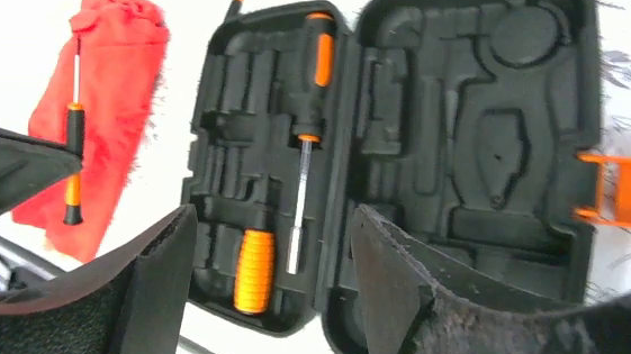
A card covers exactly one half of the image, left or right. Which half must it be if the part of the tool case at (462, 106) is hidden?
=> right
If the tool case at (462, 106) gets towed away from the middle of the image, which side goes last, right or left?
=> left
